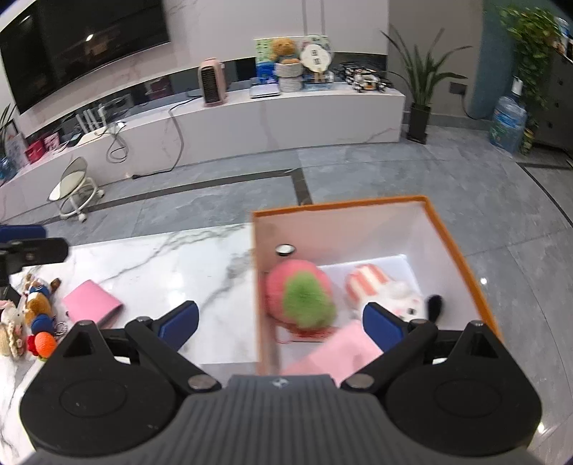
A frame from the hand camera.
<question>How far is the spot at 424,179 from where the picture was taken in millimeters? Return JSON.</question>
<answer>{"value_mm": 1168}</answer>
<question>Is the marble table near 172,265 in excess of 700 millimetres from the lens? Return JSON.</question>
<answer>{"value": false}</answer>
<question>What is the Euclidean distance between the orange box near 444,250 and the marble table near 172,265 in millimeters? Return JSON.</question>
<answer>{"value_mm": 384}</answer>
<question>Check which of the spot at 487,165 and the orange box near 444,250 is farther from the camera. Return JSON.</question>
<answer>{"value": "spot at 487,165"}</answer>
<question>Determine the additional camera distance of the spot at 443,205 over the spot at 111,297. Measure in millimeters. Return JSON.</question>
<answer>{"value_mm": 684}</answer>
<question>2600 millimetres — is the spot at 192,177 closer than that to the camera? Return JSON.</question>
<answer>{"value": true}</answer>
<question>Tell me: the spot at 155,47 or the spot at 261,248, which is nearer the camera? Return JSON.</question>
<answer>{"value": "spot at 261,248"}</answer>
